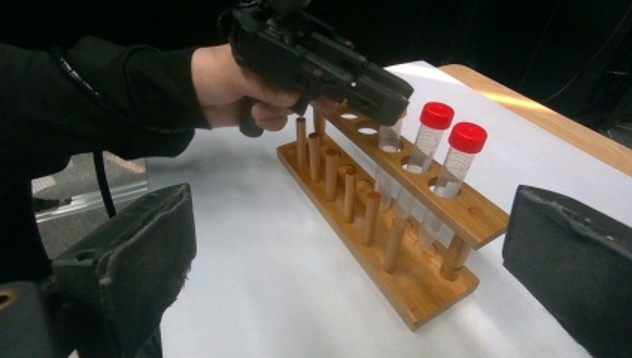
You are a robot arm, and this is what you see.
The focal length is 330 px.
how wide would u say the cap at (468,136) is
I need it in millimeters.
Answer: Maybe 19mm.
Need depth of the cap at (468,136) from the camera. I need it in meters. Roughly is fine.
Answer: 0.20m.
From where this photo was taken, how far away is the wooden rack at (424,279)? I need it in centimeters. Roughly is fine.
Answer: I'd say 25cm.
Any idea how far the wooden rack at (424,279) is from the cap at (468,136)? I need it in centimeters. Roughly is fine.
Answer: Estimated: 12cm.
